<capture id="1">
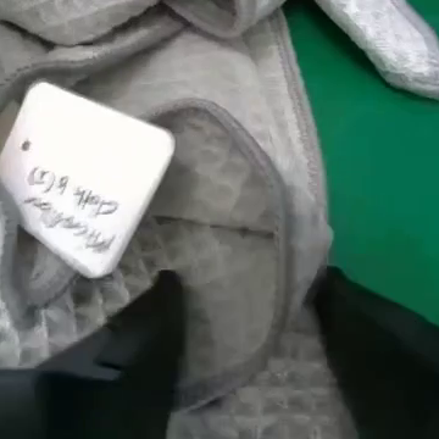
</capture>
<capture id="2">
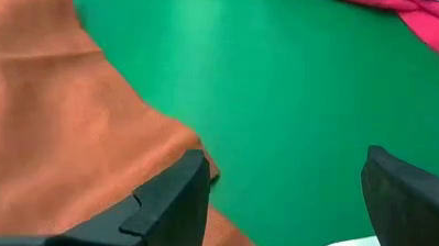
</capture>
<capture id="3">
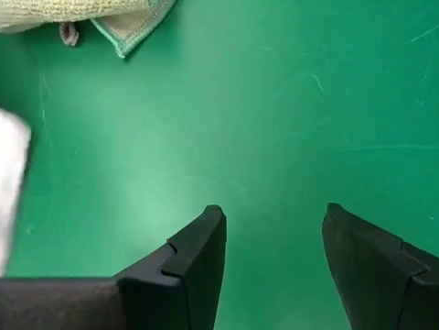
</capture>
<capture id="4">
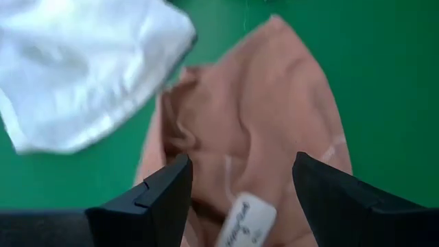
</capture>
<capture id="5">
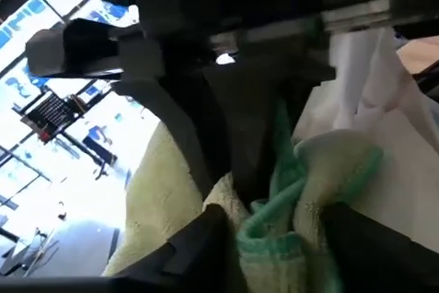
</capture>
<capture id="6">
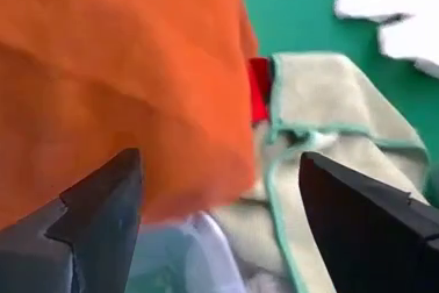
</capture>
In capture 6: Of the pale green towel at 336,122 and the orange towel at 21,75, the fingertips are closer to the orange towel.
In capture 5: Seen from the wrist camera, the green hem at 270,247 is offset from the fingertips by 0.004 metres to the left.
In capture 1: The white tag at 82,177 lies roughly 0.055 metres from the fingertips.
